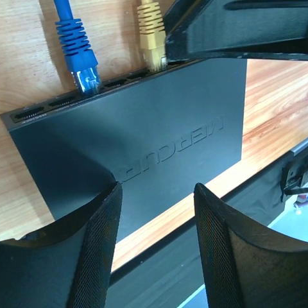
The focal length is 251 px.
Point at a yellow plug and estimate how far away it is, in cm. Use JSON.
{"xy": [153, 42], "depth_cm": 13.7}
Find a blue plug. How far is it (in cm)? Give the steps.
Pixel: (81, 64)
Edges: (62, 50), (88, 40)
Apparent size = √((88 - 62)² + (50 - 40)²) = 28 px
Real size ≈ 1.3 cm
Distance = focal length × real size / apparent size = 251 × 1.3 / 28 = 11.7 cm
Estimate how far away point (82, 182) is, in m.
0.14
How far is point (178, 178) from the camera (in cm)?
18.2
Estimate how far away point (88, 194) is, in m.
0.14
